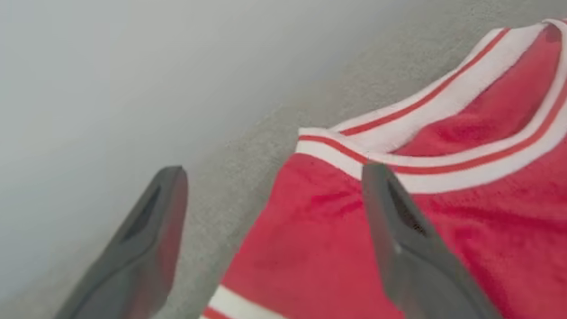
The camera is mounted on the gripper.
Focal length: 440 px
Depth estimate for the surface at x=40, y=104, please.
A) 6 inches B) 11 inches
B) 11 inches

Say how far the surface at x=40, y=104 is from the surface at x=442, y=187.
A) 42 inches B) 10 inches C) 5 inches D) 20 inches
B) 10 inches

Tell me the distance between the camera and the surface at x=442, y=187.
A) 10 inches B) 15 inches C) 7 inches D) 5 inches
C) 7 inches

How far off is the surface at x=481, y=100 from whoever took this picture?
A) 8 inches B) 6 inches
A) 8 inches

